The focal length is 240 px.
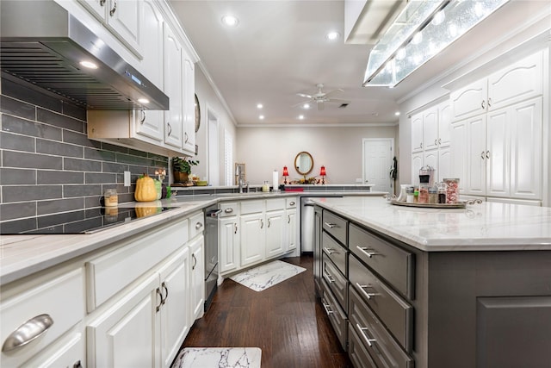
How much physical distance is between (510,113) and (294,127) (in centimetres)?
494

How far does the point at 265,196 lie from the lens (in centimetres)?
296

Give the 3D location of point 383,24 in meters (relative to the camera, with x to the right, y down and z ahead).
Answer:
(0.73, -1.07, 1.61)

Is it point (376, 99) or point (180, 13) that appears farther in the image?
point (376, 99)

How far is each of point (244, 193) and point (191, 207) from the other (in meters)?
1.85

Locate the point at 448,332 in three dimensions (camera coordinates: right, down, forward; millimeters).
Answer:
(474, 405, 651)

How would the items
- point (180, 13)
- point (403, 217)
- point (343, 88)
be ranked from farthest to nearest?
point (343, 88), point (180, 13), point (403, 217)

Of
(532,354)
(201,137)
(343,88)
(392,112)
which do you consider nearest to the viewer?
(532,354)

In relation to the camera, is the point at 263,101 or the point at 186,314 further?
the point at 263,101

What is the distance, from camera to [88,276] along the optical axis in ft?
2.21

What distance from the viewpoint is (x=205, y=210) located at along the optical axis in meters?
1.91

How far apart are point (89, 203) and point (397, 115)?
6627mm

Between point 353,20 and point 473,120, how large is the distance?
2062 mm

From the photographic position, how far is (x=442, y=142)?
12.0ft

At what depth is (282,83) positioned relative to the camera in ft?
13.0

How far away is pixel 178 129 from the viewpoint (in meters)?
2.07

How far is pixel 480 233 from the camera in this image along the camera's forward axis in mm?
696

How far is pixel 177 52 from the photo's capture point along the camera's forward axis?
204 cm

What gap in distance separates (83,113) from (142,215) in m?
0.80

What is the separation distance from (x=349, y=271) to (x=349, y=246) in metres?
0.13

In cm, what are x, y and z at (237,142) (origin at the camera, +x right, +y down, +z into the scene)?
(-110, -118, 683)

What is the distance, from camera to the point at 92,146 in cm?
146

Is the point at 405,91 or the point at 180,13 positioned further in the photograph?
the point at 405,91
